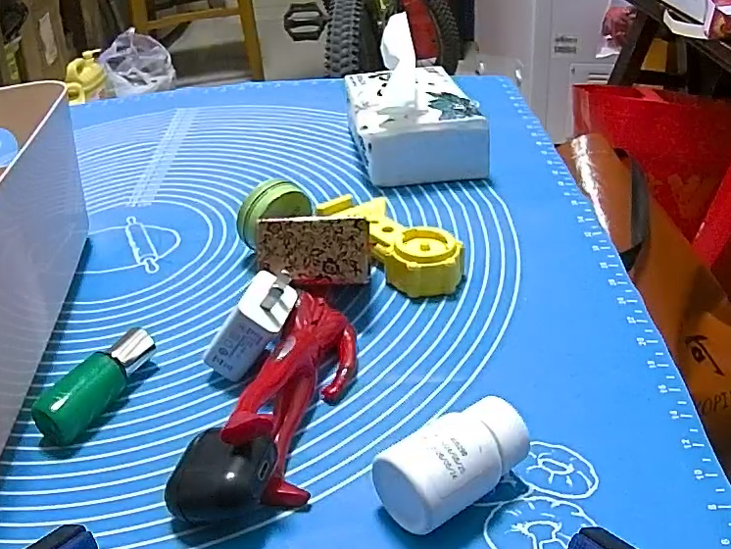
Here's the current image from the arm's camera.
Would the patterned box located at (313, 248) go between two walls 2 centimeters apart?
Nope
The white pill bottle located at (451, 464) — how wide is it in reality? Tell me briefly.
Close to 3.8 centimeters.
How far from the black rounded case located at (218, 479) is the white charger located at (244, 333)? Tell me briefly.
Around 8.8 centimeters, point to point.
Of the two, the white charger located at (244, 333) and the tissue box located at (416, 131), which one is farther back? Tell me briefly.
The tissue box sits farther back.
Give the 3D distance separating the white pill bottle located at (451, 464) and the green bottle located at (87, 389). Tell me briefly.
Roughly 18.5 centimeters in a straight line.
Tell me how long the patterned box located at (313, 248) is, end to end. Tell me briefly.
Probably 6.2 centimeters.
